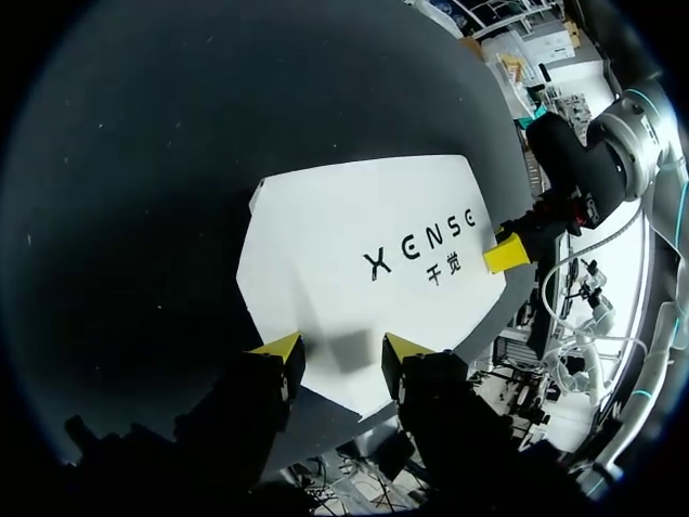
Seen from the camera, the spot at (342,198) lies at a depth of 13.7 centimetres.
Of the two, the spot at (450,188) and the box at (365,247), the one nearest the camera is the box at (365,247).
Measured from the camera, the spot at (456,181) is 18.0 centimetres away.
The real-world distance between the spot at (490,151) and the box at (365,247) is approximately 33.9 centimetres.
The camera depth at the spot at (330,188) is 13.5 centimetres.
